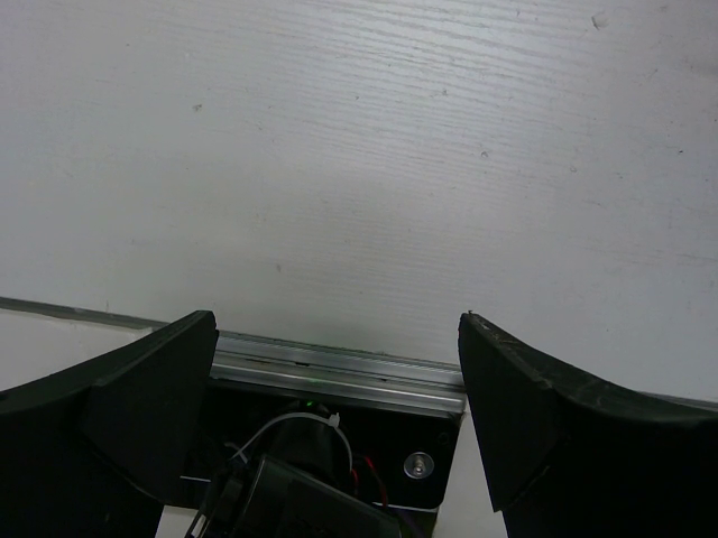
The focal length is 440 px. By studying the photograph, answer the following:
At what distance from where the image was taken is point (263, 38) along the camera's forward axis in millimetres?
245

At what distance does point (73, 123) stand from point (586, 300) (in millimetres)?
328

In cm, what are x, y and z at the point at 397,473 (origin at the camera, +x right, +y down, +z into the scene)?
(3.2, 13.5, 29.6)

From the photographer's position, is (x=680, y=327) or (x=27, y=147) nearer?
(x=27, y=147)

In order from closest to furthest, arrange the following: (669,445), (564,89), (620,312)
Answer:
(669,445)
(564,89)
(620,312)

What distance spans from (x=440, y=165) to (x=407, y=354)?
12.0 centimetres

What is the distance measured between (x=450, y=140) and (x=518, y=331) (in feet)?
0.41

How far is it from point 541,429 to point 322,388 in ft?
0.70

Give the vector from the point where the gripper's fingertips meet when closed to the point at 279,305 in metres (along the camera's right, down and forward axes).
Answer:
(-0.039, 0.003, 0.128)

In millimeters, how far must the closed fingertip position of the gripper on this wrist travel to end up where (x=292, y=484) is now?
76

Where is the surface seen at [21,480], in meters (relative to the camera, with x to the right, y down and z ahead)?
(-0.048, 0.030, 0.064)

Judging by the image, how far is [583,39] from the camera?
244 mm

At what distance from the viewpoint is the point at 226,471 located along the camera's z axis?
191 mm

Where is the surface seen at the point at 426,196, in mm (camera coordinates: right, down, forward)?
(45, -46, 262)

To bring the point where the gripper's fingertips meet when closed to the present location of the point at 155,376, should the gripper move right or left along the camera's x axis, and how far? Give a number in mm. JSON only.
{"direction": "left", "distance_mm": 41}

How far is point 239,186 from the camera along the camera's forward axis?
10.30 inches

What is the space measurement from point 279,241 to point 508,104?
0.15m

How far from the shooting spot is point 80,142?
0.26 m

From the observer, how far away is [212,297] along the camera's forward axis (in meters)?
0.28

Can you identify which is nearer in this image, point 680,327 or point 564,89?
point 564,89

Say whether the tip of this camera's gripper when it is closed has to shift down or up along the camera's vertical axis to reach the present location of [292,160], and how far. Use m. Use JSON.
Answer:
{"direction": "up", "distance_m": 0.083}

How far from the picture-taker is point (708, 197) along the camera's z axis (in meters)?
0.26

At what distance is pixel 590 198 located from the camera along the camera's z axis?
26.2 cm

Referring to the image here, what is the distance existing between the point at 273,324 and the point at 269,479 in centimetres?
11.8

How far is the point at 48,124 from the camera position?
255 millimetres

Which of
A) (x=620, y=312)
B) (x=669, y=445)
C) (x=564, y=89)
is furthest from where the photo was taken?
(x=620, y=312)

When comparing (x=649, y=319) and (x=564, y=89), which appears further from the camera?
(x=649, y=319)
